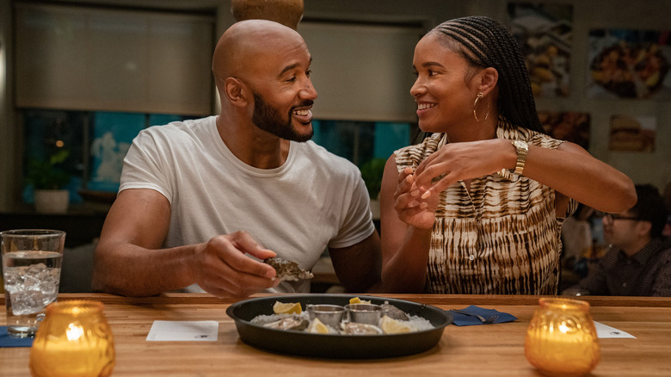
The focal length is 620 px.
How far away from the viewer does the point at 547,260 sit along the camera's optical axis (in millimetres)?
1766

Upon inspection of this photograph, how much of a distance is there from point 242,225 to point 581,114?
4700 millimetres

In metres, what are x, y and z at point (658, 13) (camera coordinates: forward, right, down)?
(5.82, 3.04, -1.65)

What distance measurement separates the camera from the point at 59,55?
5.80m

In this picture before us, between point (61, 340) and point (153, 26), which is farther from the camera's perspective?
point (153, 26)

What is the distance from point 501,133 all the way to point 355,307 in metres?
0.96

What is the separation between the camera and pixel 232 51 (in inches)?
77.3

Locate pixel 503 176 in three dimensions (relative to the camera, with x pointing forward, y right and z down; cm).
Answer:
(179, 49, -4)

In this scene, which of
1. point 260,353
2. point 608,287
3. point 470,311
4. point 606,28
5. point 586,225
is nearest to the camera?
point 260,353

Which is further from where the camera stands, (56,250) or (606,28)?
(606,28)

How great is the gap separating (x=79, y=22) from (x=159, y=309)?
5220 mm

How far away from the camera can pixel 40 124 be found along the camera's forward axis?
19.5 feet

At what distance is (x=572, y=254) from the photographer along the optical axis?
15.5ft

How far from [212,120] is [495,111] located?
917 mm

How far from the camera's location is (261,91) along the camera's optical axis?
1921mm

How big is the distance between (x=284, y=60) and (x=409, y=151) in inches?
18.7

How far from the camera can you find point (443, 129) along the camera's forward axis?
6.01 ft

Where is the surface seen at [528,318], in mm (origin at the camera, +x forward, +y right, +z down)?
(1366, 426, 286)

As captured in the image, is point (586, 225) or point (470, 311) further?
point (586, 225)

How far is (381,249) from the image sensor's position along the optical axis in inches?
79.6

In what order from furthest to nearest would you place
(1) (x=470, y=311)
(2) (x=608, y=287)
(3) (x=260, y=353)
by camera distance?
(2) (x=608, y=287) > (1) (x=470, y=311) > (3) (x=260, y=353)

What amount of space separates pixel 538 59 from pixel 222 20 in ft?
9.58

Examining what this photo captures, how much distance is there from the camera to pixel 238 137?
1959 millimetres
